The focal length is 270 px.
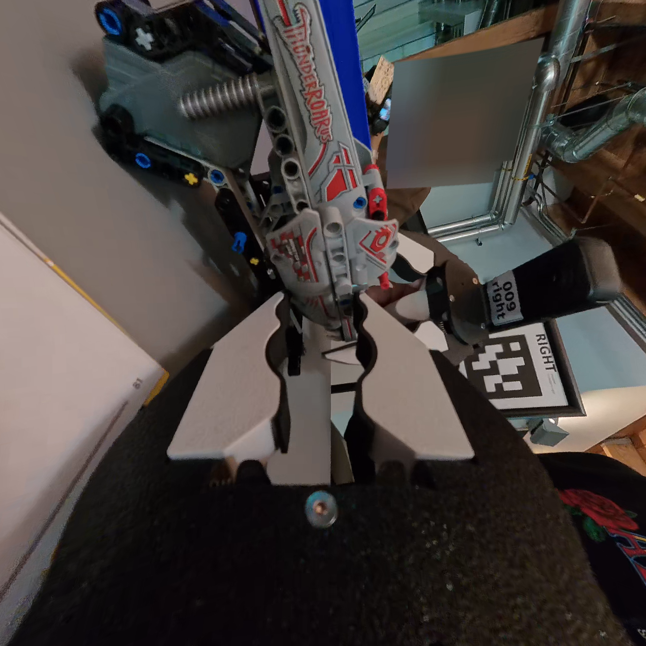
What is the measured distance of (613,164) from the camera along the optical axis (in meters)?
2.800

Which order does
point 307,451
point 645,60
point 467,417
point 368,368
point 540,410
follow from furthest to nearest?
point 645,60, point 540,410, point 307,451, point 368,368, point 467,417

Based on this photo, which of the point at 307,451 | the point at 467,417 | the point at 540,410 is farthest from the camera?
the point at 540,410

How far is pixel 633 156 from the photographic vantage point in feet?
8.731

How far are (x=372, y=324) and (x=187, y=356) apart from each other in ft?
0.263

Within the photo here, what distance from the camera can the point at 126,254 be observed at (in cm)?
9.7

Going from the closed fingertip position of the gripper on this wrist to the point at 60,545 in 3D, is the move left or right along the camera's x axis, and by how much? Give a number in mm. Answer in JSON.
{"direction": "left", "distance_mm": 47}

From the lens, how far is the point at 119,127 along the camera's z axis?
0.091m

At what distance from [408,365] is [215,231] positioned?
0.422 feet

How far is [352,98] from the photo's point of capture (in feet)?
1.074

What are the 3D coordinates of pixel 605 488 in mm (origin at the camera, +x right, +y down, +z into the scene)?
(337, 197, 323)

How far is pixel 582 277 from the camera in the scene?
6.47 inches

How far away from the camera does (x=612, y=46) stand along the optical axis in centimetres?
249.6

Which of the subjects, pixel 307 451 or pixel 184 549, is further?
pixel 307 451

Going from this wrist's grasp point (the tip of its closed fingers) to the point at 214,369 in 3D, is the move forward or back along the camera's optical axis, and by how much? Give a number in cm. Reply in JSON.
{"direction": "back", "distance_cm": 6.6}

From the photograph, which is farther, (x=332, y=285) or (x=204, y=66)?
(x=332, y=285)

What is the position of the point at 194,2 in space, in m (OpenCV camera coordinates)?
(-0.037, -0.092, 0.078)

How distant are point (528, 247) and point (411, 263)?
13.437 ft

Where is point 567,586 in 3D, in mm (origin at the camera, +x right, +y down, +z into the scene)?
(40, 43, 44)

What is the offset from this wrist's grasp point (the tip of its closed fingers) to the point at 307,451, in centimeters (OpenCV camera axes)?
(-1.4, 12.7, 8.4)

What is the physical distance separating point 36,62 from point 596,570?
0.496 metres

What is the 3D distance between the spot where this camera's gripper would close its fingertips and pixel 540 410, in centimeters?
73.0

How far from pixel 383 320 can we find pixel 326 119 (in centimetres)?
7.3

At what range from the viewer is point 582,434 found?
282.9 centimetres

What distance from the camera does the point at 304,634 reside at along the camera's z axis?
0.037m

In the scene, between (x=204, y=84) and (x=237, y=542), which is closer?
(x=237, y=542)
